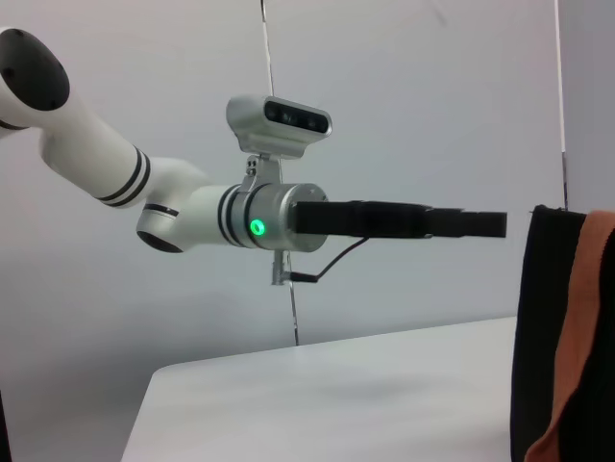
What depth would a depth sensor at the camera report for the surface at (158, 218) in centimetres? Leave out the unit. 52.4
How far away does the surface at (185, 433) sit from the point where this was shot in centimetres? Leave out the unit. 56.3
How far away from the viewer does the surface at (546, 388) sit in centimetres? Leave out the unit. 32.8
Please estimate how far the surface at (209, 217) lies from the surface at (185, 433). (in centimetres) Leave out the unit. 21.8
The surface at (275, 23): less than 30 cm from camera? nope
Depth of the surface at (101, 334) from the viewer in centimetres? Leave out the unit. 77.6
